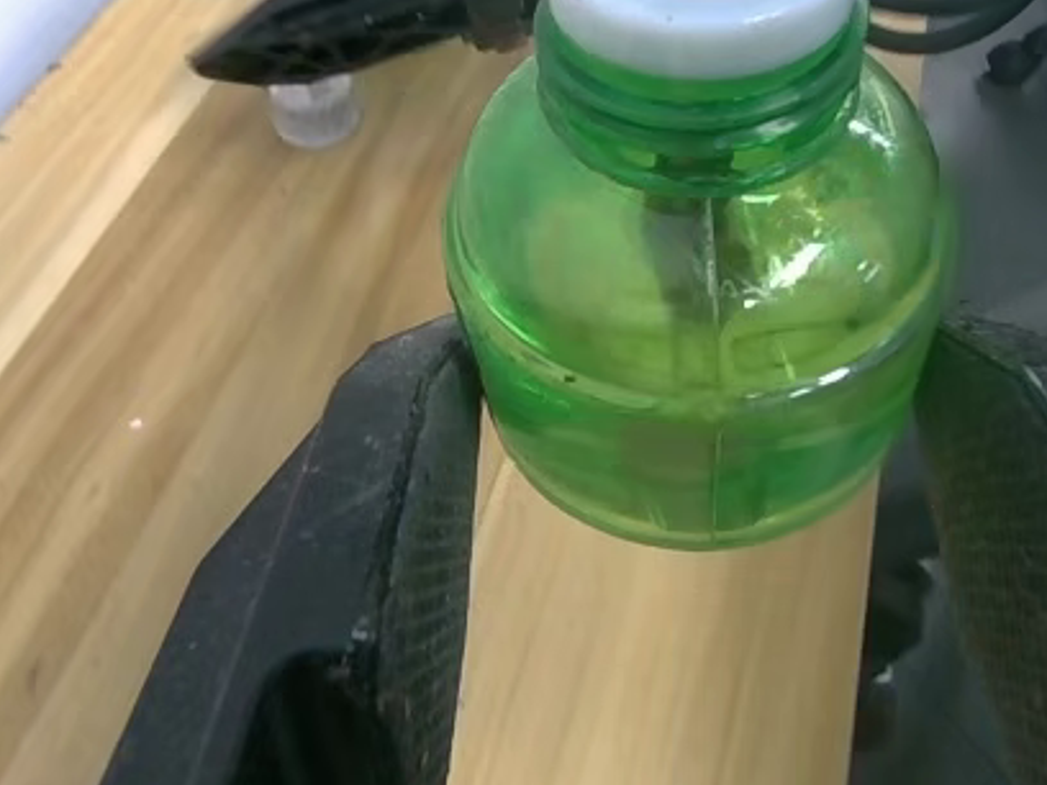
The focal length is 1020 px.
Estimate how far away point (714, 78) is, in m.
0.07
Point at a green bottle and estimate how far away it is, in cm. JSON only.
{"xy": [699, 227], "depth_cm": 7.5}
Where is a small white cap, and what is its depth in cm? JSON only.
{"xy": [760, 26], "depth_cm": 6.5}
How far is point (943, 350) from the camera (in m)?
0.09
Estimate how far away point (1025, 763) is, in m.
0.07
